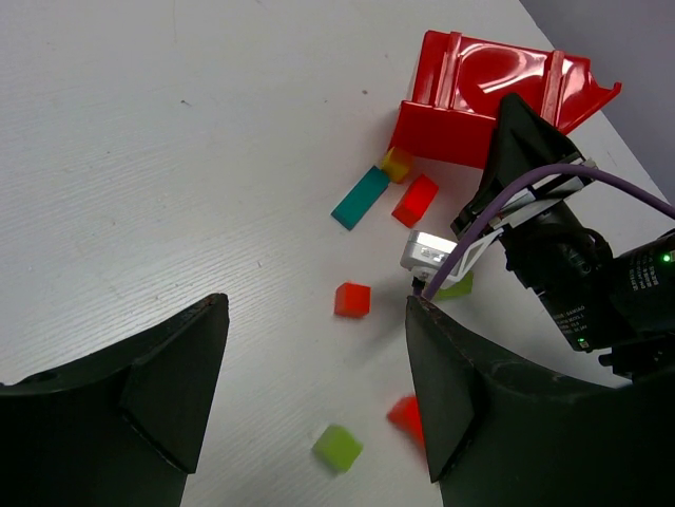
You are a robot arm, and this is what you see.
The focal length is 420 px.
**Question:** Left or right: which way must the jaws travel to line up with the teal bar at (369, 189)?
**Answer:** right

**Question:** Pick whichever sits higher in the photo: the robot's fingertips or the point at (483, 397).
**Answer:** the robot's fingertips

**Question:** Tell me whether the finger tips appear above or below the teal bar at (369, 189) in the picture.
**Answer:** below

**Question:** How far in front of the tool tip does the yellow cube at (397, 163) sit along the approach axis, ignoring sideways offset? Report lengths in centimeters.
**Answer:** 27 centimeters

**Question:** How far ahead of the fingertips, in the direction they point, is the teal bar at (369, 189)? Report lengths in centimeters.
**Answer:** 24 centimeters

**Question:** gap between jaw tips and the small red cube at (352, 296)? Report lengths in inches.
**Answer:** 9 inches

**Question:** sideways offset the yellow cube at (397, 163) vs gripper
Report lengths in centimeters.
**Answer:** 7 centimeters right

